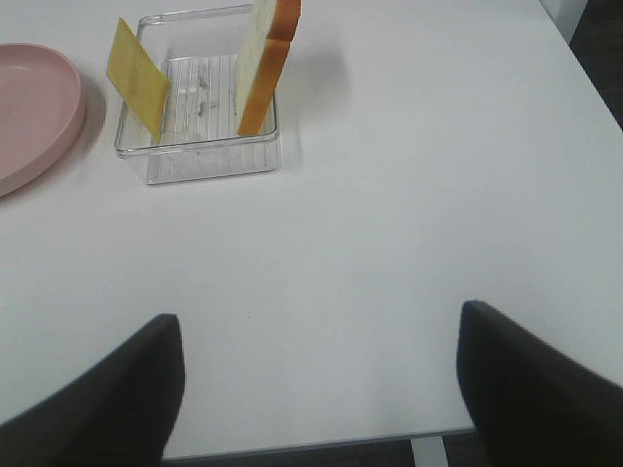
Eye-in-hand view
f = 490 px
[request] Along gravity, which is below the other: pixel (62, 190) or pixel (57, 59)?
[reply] Pixel (62, 190)
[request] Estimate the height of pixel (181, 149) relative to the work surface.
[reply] ~0.046 meters
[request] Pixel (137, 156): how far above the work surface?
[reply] ~0.046 meters
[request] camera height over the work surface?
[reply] ~0.331 meters
